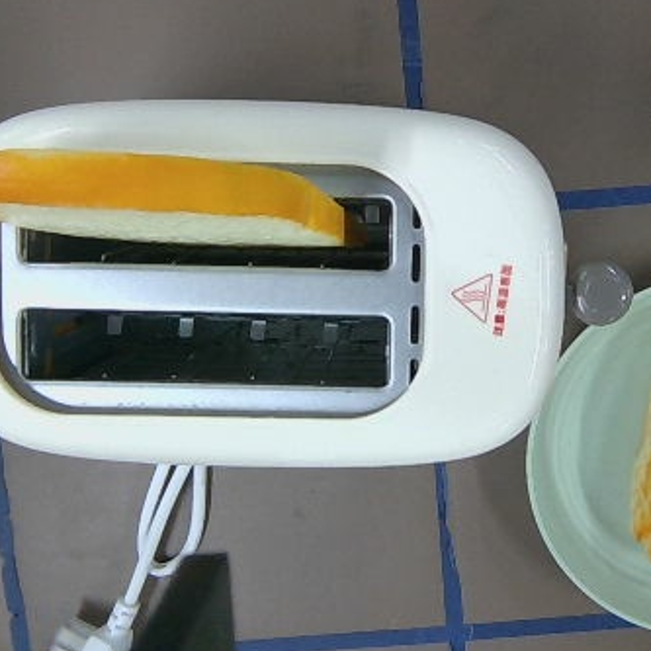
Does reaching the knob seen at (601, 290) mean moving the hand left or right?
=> right
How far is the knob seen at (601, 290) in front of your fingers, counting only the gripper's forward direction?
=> 18.0 centimetres
